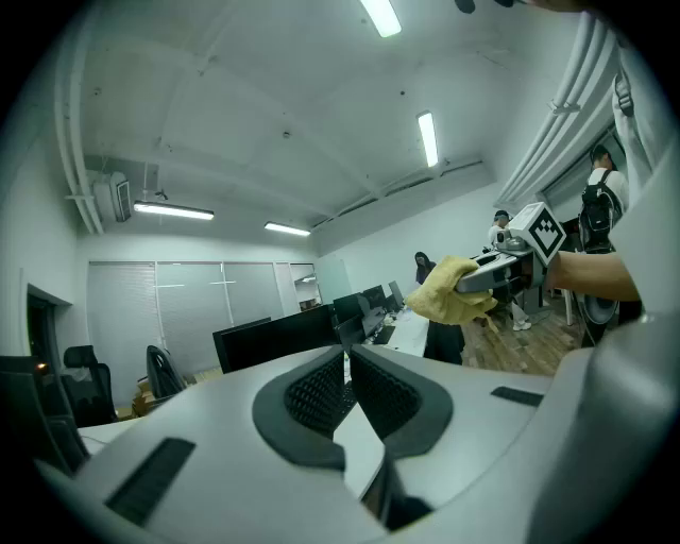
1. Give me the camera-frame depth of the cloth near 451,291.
Maybe 214 mm.
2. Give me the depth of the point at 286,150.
Maybe 2191 mm.
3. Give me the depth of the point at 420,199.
Maybe 3568 mm.
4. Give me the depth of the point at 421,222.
Maybe 3560 mm.
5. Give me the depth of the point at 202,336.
Maybe 2018 mm.
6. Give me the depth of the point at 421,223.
Maybe 3559 mm.
